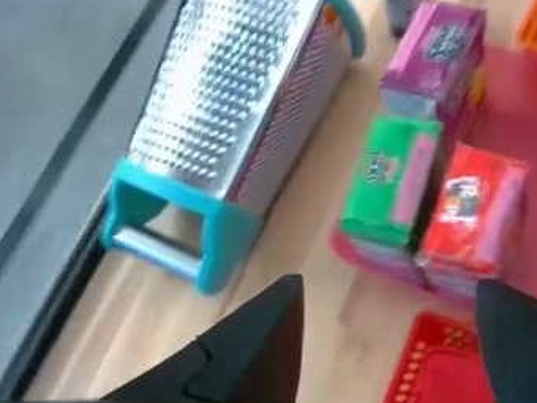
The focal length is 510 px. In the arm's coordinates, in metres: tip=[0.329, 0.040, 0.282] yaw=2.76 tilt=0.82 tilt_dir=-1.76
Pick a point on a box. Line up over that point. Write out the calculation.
Box: at (394, 188)
Going straight down, the gripper lands at: (436, 394)
Gap right in the picture ≈ -0.013 m
Gap up in the picture ≈ 0.102 m
Picture right, in the arm's axes = (cos(yaw), sin(yaw)) = (cos(2.76), sin(2.76)) = (-0.928, 0.372)
Picture up, in the arm's axes = (-sin(yaw), cos(yaw)) = (-0.372, -0.928)
Move = gap right · picture right + gap up · picture up = -0.013 · (-0.928, 0.372) + 0.102 · (-0.372, -0.928) = (-0.026, -0.099) m
New position = tip + move = (0.329, 0.040) + (-0.026, -0.099) = (0.303, -0.059) m
Distance to move = √((-0.026)² + (-0.099)²) = 0.102 m
Lined up before the move (within 0.02 m)? 0.102 ≥ 0.02, so no
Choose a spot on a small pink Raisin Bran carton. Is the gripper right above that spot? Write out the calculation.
Small pink Raisin Bran carton: at (431, 76)
Going straight down, the gripper lands at: (436, 394)
Gap right in the picture ≈ 0.014 m
Gap up in the picture ≈ 0.169 m
Picture right, in the arm's axes = (cos(yaw), sin(yaw)) = (cos(2.76), sin(2.76)) = (-0.928, 0.372)
Picture up, in the arm's axes = (-sin(yaw), cos(yaw)) = (-0.372, -0.928)
Move = gap right · picture right + gap up · picture up = 0.014 · (-0.928, 0.372) + 0.169 · (-0.372, -0.928) = (-0.076, -0.152) m
New position = tip + move = (0.329, 0.040) + (-0.076, -0.152) = (0.253, -0.112) m
Distance to move = √((-0.076)² + (-0.152)²) = 0.170 m
Lined up (within 0.02 m)? 0.170 ≥ 0.02, so no
